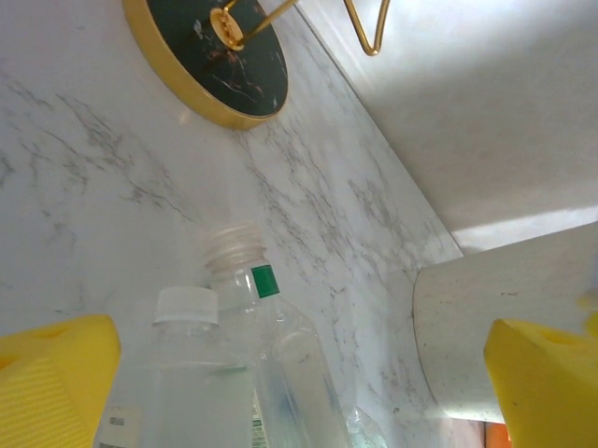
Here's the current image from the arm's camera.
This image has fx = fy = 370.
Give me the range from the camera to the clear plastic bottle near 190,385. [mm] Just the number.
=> 186
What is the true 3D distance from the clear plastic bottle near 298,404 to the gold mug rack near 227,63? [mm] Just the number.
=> 242
